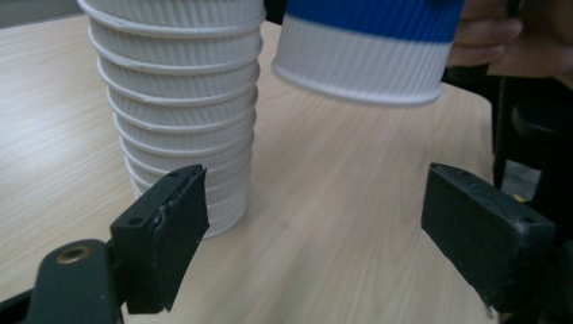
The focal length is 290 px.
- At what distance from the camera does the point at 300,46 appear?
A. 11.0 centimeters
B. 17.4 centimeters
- A
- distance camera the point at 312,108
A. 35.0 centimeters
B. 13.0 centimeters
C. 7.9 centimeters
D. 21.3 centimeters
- A
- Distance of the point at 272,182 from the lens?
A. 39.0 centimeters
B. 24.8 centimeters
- B
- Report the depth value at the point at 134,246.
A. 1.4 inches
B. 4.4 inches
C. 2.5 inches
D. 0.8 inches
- C
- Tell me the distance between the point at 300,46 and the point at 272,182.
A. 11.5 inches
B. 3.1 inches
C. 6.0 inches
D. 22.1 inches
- C
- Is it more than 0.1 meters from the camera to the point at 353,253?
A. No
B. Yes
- B
